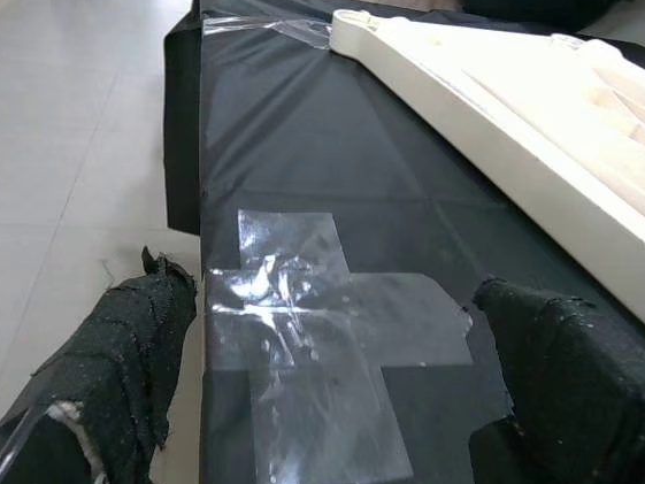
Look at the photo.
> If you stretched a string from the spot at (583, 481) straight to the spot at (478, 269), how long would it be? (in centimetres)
I get 20.9 cm.
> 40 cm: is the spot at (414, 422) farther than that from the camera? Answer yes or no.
no
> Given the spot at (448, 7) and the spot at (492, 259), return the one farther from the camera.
The spot at (448, 7) sits farther back.
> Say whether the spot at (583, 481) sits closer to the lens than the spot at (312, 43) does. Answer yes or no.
yes
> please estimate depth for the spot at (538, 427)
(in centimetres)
Depth: 8.1 cm.
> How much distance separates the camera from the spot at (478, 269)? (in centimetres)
The depth is 27.1 cm.
